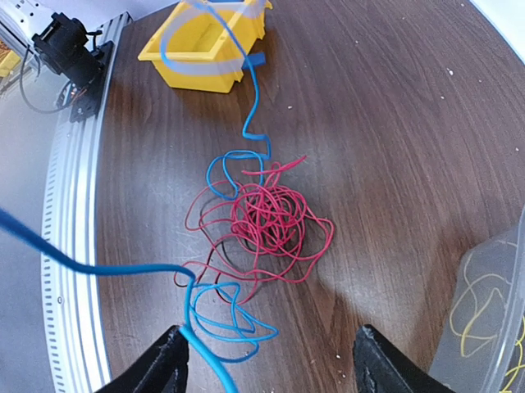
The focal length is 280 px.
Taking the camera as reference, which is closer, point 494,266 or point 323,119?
point 494,266

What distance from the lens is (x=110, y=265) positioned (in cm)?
30.6

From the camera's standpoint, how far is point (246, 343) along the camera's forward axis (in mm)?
251

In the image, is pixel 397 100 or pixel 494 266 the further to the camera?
pixel 397 100

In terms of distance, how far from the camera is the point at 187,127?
1.133 ft

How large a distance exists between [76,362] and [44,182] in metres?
0.30

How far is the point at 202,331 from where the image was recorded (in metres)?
0.26

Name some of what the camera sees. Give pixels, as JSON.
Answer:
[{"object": "red cables", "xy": [267, 221]}, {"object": "blue cable", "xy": [256, 99]}]

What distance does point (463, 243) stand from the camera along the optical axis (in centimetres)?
23.8

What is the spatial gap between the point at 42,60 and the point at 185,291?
429 millimetres

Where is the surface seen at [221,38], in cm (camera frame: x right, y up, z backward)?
(-5.2, 18.1, -28.4)

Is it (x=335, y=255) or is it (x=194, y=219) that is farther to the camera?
(x=194, y=219)

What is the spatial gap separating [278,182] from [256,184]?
0.078ft

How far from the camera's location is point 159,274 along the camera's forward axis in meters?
0.29

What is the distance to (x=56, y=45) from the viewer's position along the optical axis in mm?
303

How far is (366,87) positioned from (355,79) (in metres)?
0.02

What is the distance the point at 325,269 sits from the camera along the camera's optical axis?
261 mm

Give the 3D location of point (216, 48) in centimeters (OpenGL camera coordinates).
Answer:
(-5.5, 16.4, -27.8)
